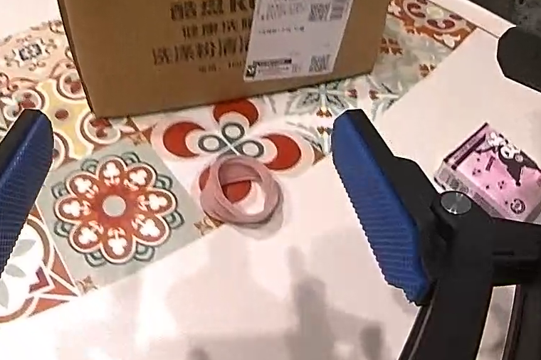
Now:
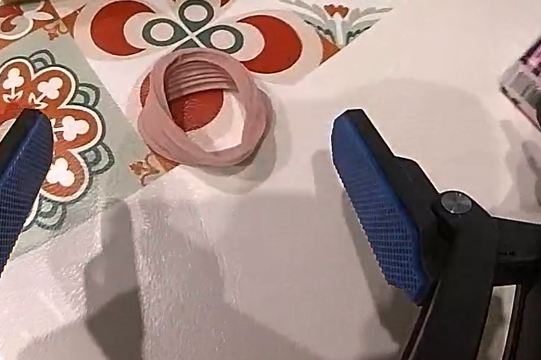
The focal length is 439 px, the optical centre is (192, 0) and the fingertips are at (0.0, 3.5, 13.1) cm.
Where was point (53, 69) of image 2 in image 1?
[139, 165]
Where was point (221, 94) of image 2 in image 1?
[250, 183]
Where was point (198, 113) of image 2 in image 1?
[236, 194]
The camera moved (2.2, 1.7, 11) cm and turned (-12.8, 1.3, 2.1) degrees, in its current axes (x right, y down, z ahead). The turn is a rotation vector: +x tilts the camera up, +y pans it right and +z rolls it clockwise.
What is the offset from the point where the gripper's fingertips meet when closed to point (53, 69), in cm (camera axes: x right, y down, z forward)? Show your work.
In image 1: (139, 165)
Lens distortion: small
With the camera's turn undone = (139, 165) rotated by (12.8, -1.3, -2.1) degrees = (136, 62)
Shift in x = 136 − 53 = 83 px
Pixels from centre = 136 − 192 = -56 px
Depth = (focal length × move right − pixels from centre × move ahead) ÷ shift = (439 × 2.2 − (-56) × 11) ÷ 83 = (965.8 − (-616)) ÷ 83 = 1581.8 ÷ 83 = 19.1 cm
Right of the camera ≈ -6.3 cm
Down from the camera ≈ 3.1 cm
Offset = (right, down, depth) − fingertips = (-6.3, 3.1, 19.1) − (0.0, 3.5, 13.1) = (-6.3, -0.4, 6.0) cm
Between the fingers? no
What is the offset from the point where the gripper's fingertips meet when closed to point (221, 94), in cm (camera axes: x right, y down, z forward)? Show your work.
In image 1: (250, 183)
Lens distortion: too large to triangulate
Depth ≈ 17.1 cm
Right of the camera = (x − centre x) × depth ÷ focal length = (221 − 192) × 17.1 ÷ 439 = 1.1 cm
Down from the camera = (y − centre y) × depth ÷ focal length = (94 − 0) × 17.1 ÷ 439 = 3.7 cm
Offset = (right, down, depth) − fingertips = (1.1, 3.7, 17.1) − (0.0, 3.5, 13.1) = (1.1, 0.2, 4.0) cm
Between the fingers? no
